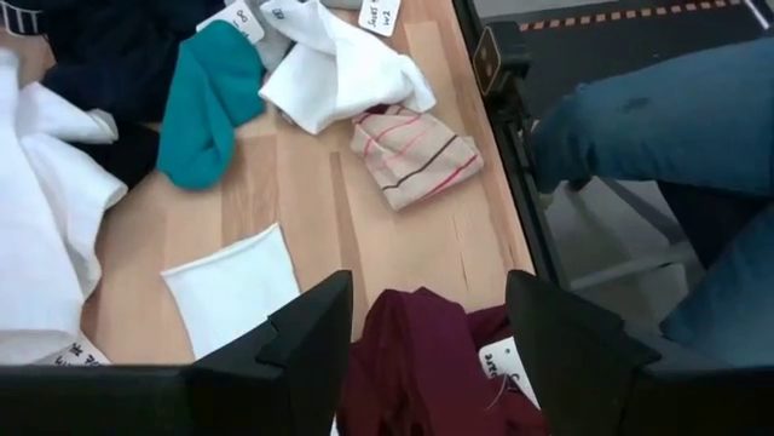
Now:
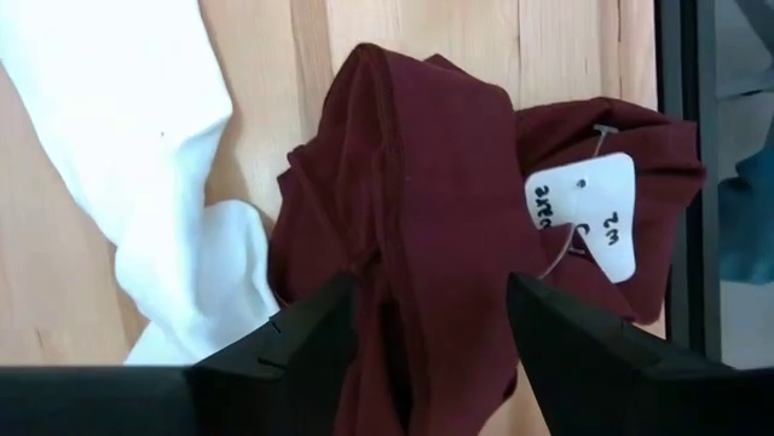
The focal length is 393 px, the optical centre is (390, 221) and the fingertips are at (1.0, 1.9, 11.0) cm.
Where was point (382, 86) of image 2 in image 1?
[401, 314]
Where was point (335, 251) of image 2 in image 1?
[377, 404]
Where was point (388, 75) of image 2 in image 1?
[403, 307]
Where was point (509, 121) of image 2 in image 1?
[465, 322]
